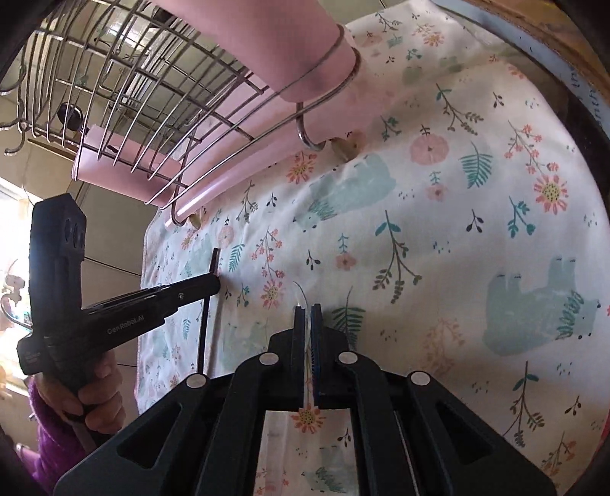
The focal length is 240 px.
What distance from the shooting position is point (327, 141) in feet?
0.526

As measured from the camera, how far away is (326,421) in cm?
10.3

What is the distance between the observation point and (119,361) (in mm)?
613

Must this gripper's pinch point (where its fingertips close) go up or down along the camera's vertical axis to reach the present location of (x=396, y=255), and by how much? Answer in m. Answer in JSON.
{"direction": "up", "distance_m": 0.035}

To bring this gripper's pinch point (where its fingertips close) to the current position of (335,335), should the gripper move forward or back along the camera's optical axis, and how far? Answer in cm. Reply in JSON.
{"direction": "back", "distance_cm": 3.2}

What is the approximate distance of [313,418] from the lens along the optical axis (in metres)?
0.108

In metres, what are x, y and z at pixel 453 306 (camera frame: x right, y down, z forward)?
(0.065, 0.024, 0.087)

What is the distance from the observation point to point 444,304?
3.53 inches

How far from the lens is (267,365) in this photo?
7.4 centimetres

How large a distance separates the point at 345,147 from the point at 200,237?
0.562ft

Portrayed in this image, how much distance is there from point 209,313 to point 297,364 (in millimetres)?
136

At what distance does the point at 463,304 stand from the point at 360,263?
57 millimetres

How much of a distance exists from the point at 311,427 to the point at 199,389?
81 mm

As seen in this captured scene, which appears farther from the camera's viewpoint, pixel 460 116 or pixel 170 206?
pixel 170 206

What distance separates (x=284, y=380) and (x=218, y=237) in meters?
0.164

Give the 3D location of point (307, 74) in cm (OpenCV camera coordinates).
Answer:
(0.1, -9.3, 9.8)

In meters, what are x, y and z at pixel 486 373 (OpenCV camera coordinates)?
(0.076, 0.051, 0.067)

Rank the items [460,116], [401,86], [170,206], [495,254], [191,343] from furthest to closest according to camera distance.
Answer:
[170,206], [191,343], [401,86], [460,116], [495,254]

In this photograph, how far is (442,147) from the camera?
10.6 centimetres

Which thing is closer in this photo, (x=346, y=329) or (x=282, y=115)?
(x=346, y=329)

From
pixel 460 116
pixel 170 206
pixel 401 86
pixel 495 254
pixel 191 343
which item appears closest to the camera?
pixel 495 254

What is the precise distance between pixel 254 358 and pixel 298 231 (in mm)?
90

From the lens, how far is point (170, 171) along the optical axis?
22.0 centimetres

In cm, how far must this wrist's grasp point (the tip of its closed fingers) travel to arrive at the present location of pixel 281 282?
3.1

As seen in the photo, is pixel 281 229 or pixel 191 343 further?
pixel 191 343

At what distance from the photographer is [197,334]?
0.644ft

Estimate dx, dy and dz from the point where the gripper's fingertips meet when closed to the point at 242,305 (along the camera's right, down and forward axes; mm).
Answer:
(-48, 3, 37)
